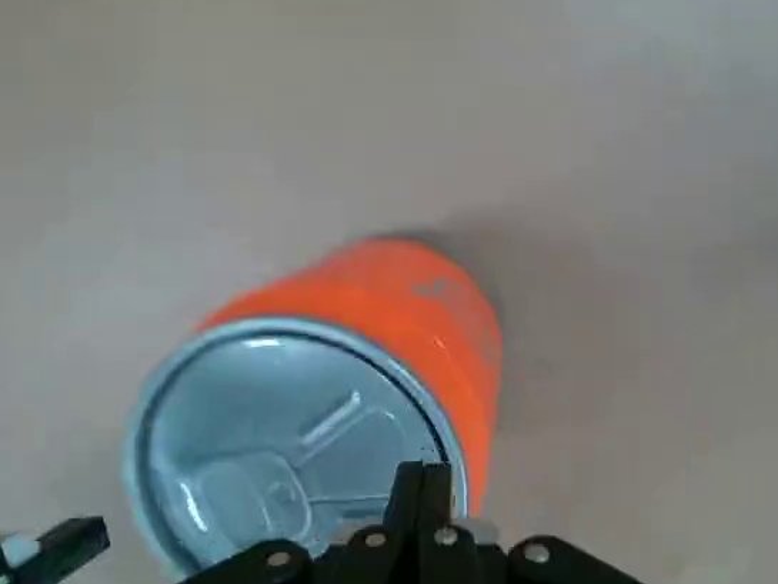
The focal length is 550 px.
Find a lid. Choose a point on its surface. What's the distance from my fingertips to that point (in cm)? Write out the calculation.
Where the fingertips would meet: pixel (428, 486), depth ≈ 15.6 cm
Lid: pixel (274, 431), depth ≈ 24.2 cm
Forward = object depth − fingertip depth = 24.2 − 15.6 = 8.6 cm
Right of the fingertips ≈ -7.2 cm
Down from the fingertips ≈ 0.7 cm
Total distance = √(forward² + right² + down²) = √(8.6² + (-7.2)² + 0.7²) = 11.2 cm
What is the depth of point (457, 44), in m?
0.398
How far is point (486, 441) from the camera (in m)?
0.287
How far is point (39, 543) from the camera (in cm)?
33.1
